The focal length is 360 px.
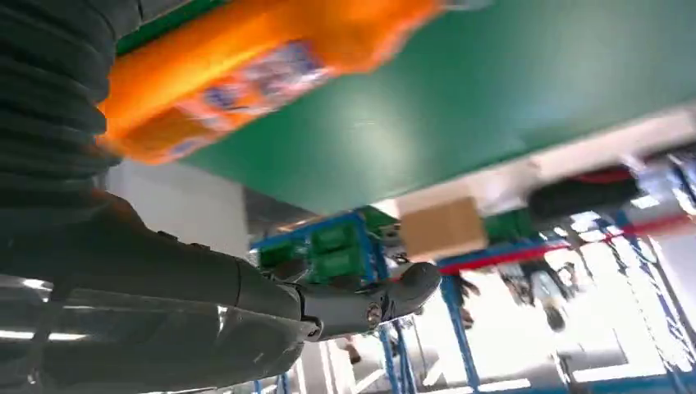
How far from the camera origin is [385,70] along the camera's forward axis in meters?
0.365

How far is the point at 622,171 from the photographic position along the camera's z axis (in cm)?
91.2

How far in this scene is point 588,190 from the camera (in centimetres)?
94.1

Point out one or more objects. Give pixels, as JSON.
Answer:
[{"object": "orange bottle", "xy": [246, 75]}]

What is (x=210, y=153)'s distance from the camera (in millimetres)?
457
